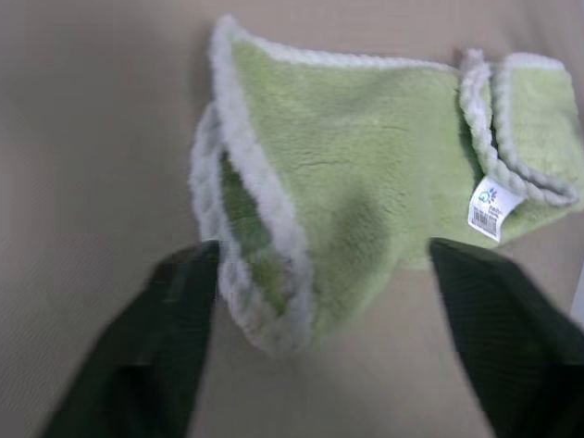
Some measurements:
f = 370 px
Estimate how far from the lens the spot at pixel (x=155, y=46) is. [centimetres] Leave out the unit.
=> 11.8
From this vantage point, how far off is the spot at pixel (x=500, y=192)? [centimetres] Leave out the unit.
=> 18.2
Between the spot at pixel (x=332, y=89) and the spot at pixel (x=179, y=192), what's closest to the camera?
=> spot at pixel (x=179, y=192)
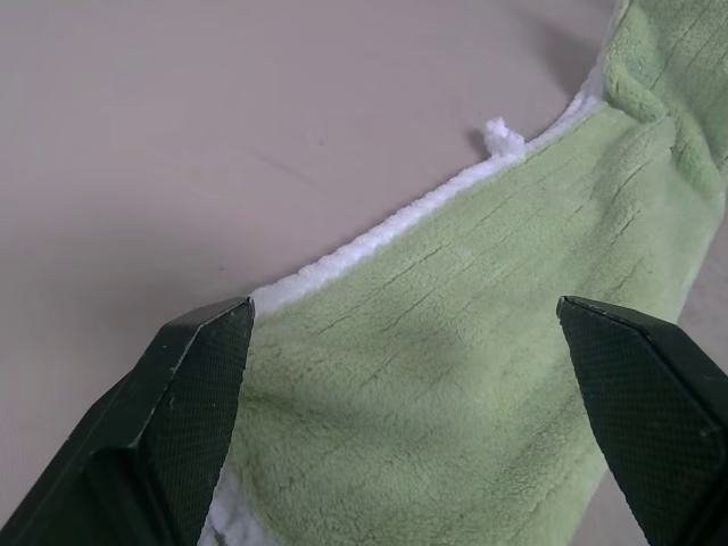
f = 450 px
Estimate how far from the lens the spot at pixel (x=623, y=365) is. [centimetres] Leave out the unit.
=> 7.8
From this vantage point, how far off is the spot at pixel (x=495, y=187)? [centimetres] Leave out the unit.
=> 18.8
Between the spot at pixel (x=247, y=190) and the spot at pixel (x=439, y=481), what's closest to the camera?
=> spot at pixel (x=439, y=481)
